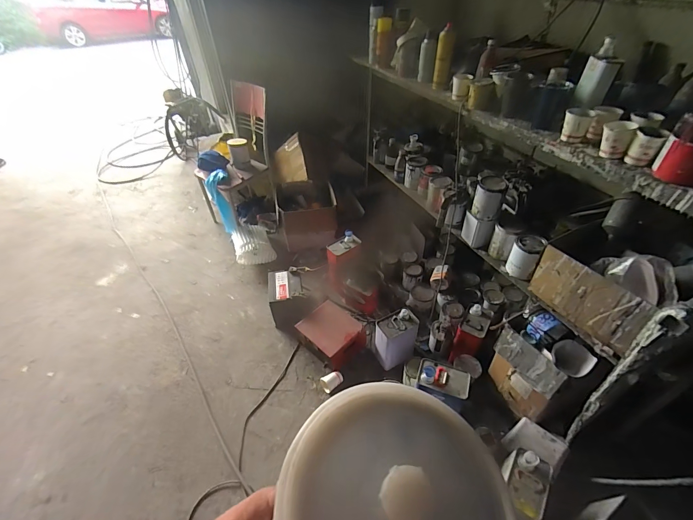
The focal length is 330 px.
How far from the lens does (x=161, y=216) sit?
98.02 inches

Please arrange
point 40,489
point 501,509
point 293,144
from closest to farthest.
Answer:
point 501,509 → point 40,489 → point 293,144

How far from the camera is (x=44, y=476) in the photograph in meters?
1.28

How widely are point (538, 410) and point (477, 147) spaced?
1113 millimetres

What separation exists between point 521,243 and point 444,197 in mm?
354

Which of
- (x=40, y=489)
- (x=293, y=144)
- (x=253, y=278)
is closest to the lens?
(x=40, y=489)

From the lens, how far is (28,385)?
1.50 meters

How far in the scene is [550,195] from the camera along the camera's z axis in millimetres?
1419

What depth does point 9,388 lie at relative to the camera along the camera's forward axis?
151.1 centimetres

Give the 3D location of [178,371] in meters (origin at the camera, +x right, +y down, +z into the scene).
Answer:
(-0.779, 0.518, 1.541)

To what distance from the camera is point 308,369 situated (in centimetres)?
155.2

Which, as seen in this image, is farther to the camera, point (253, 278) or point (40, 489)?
point (253, 278)

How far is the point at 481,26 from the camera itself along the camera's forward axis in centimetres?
149.6

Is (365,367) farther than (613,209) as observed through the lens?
Yes

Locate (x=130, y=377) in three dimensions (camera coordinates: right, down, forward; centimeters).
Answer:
(-99.5, 54.1, 152.7)

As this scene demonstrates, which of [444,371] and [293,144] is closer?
[444,371]

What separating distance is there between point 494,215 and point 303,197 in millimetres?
1209

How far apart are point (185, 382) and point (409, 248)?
141.8 centimetres

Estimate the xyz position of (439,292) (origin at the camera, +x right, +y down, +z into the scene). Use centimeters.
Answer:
(47.9, 16.5, 170.7)

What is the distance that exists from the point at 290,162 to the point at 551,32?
1.54m

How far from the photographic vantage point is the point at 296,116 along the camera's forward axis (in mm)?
2519

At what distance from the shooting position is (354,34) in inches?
87.49

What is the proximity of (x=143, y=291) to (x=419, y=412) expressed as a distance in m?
2.19
